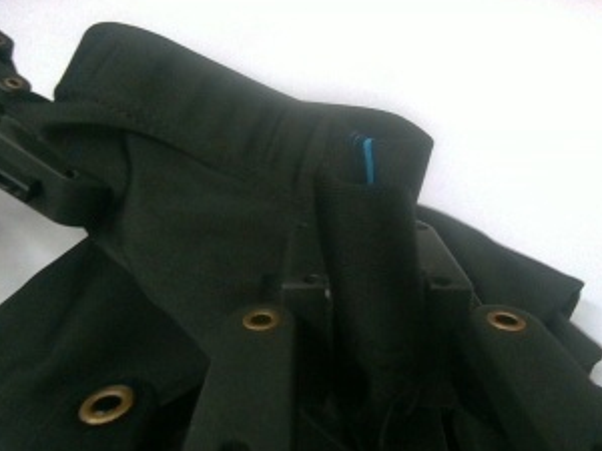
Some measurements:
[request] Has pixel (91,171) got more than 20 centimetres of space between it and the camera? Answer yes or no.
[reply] No
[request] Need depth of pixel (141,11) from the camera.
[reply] 41.3 centimetres
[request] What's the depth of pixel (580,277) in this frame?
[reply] 17.5 centimetres
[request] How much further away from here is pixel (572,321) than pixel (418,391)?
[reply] 9.0 centimetres
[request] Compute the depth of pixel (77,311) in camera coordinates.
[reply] 18.7 centimetres
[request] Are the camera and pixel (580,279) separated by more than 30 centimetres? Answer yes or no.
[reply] No
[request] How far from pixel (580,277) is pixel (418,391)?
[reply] 13.9 centimetres
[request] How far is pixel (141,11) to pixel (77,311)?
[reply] 33.2 centimetres
